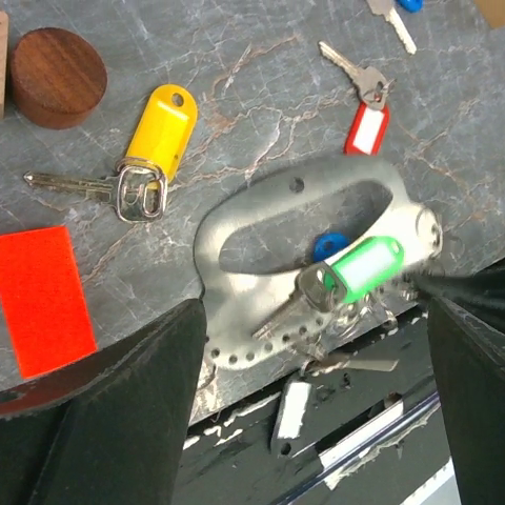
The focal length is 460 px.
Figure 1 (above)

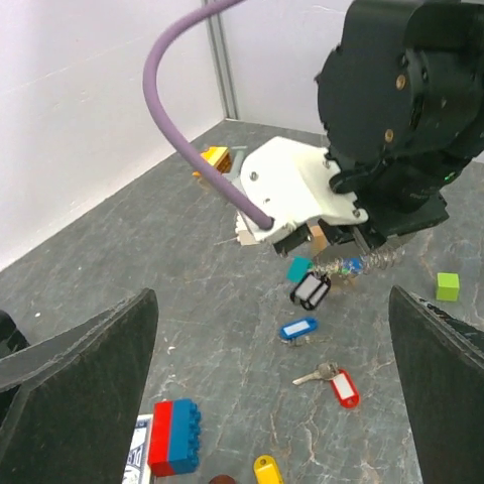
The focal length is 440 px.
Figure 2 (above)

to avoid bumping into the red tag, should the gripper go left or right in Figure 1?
left
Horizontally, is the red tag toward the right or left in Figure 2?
right
